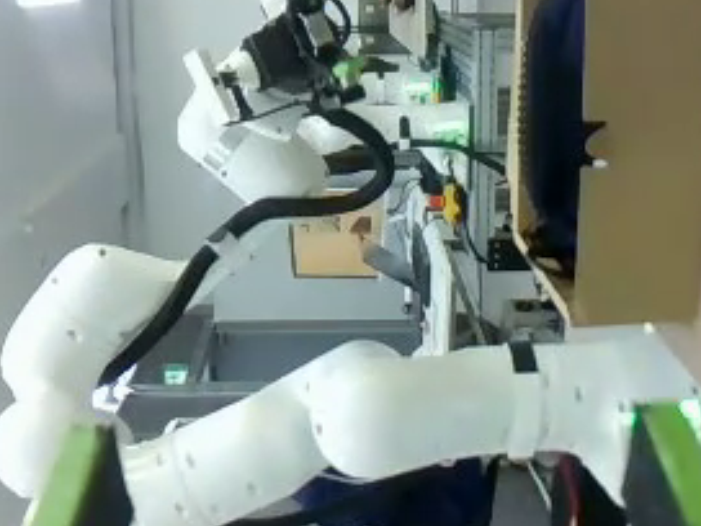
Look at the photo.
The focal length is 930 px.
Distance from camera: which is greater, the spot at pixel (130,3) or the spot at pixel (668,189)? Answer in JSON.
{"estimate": "spot at pixel (130,3)"}

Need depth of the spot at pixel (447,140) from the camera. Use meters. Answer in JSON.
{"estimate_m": 2.42}

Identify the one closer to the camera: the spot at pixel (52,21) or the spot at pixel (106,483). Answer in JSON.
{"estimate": "spot at pixel (106,483)"}

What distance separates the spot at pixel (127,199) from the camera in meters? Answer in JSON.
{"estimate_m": 5.93}

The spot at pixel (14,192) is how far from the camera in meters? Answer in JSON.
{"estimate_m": 4.07}

